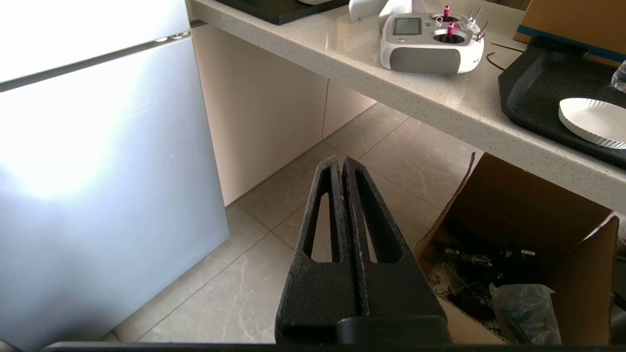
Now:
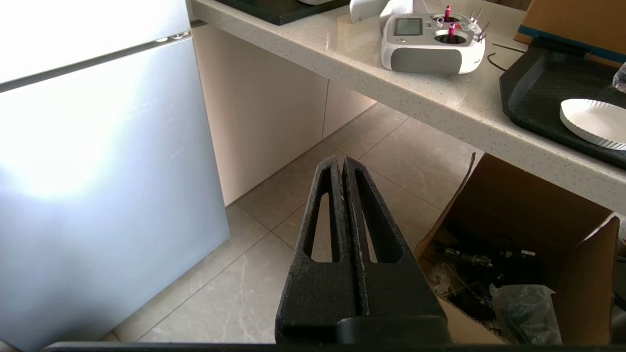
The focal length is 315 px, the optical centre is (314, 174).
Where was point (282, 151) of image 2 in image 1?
[282, 151]
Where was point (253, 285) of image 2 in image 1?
[252, 285]
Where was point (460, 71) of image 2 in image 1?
[459, 70]
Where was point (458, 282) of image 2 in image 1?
[458, 282]
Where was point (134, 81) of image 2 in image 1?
[134, 81]
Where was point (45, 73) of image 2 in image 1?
[44, 72]
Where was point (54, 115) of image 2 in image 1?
[53, 114]
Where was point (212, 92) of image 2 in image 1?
[211, 92]
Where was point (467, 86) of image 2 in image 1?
[466, 86]
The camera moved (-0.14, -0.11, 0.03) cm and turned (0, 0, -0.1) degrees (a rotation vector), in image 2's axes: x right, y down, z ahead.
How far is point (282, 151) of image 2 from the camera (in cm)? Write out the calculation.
Match in image 1: (282, 151)
Lens distortion: small
Corrected for the turn = (282, 151) rotated by (0, 0, 0.1) degrees = (282, 151)
Parallax in x = 282 - 282 = 0 px, too small to triangulate
Estimated depth ~ 132.3 cm
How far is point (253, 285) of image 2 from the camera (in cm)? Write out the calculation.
Match in image 1: (252, 285)
Lens distortion: small
Corrected for the turn = (252, 285) rotated by (0, 0, 0.1) degrees = (252, 285)
Parallax in x = 252 - 253 = -1 px, too small to triangulate
Estimated depth ~ 109.7 cm
